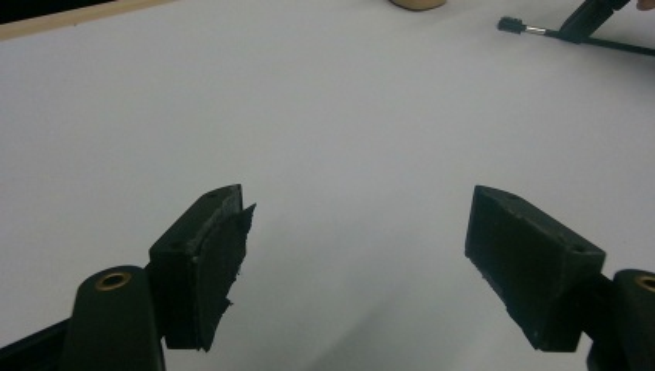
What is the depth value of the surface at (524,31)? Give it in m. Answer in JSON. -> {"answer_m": 0.374}
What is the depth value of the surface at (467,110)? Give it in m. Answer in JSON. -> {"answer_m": 0.273}
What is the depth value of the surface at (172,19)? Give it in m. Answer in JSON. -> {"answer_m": 0.348}
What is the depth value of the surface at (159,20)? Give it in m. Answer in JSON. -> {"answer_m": 0.344}
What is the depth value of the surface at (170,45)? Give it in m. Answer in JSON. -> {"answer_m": 0.313}
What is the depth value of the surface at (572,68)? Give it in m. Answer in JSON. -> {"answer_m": 0.326}
